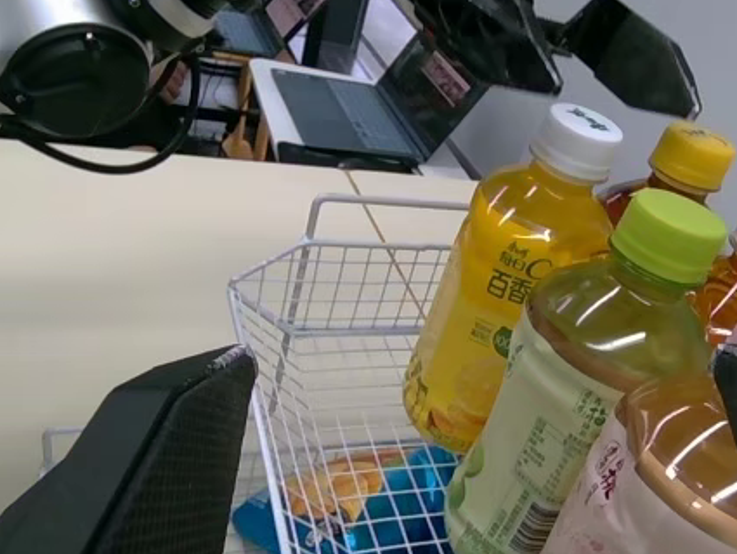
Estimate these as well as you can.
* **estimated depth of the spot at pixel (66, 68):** 31.1 cm
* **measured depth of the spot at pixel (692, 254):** 18.5 cm
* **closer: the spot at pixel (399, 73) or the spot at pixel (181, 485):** the spot at pixel (181, 485)
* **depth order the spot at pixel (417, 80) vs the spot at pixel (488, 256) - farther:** the spot at pixel (417, 80)
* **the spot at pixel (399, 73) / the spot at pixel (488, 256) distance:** 107.7 cm
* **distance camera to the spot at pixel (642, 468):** 15.3 cm
